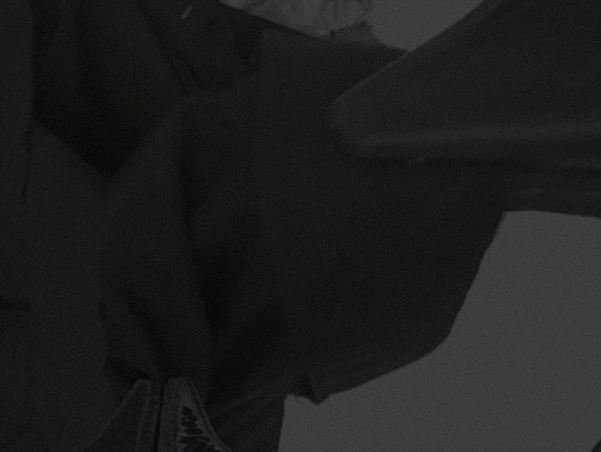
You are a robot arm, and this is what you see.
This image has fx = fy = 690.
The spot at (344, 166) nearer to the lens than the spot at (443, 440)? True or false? True.
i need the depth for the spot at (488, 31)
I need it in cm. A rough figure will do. It's roughly 13 centimeters from the lens.
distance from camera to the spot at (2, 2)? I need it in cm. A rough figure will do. 26 centimeters.
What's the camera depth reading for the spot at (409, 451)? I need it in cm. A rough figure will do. Depth: 36 centimeters.
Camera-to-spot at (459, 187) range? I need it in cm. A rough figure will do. Somewhere near 12 centimeters.
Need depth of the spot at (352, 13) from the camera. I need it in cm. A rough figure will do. I'd estimate 31 centimeters.
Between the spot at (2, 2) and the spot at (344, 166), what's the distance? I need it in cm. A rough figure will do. Roughly 19 centimeters in a straight line.
